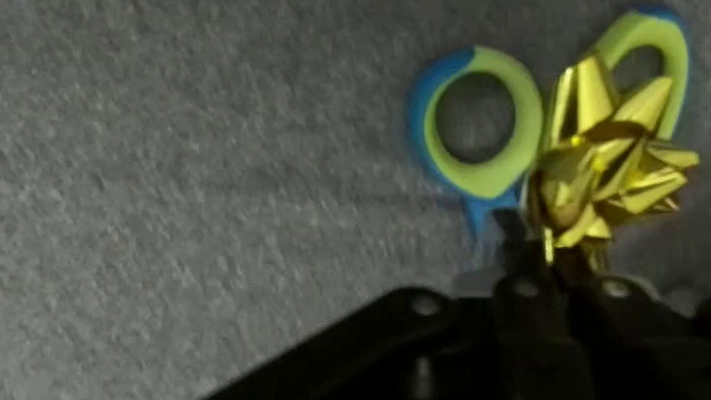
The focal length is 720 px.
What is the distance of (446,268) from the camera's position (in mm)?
260

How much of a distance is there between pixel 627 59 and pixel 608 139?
84mm

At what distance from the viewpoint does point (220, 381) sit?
274mm

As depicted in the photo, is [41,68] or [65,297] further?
[65,297]

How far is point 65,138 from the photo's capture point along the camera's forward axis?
22.2 centimetres

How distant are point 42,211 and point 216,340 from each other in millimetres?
74

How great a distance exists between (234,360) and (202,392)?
0.75 inches

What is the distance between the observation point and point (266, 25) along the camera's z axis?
0.21 m

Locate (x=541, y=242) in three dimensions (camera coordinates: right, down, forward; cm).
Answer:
(3.8, 0.9, 14.5)

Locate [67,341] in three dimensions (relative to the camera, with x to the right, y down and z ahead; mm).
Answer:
(-99, 49, 258)

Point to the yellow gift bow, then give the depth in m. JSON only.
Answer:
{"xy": [621, 167], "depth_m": 0.149}

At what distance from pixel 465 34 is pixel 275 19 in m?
0.06

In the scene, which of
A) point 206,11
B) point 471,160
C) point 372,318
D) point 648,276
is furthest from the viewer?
point 648,276

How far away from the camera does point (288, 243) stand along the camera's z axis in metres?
0.25

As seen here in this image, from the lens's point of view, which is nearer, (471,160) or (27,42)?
(27,42)

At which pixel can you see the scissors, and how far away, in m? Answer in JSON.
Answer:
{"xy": [479, 179], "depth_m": 0.228}

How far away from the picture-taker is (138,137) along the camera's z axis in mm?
224

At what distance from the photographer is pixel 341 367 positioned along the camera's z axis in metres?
0.10

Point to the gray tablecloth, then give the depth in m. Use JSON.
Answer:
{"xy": [68, 167], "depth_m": 0.227}

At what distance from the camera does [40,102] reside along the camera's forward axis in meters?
0.22
